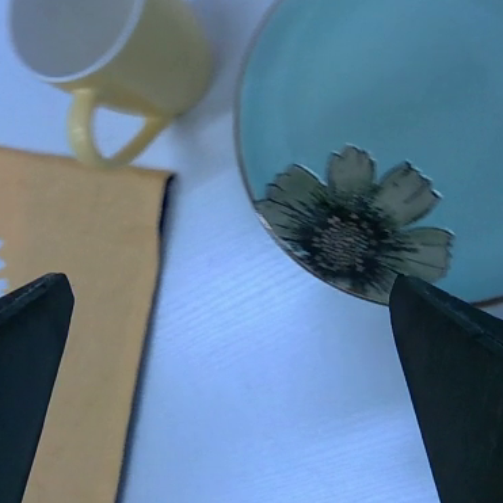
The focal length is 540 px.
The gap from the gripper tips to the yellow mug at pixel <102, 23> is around 8in.
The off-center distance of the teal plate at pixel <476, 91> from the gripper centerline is 5in to the right.
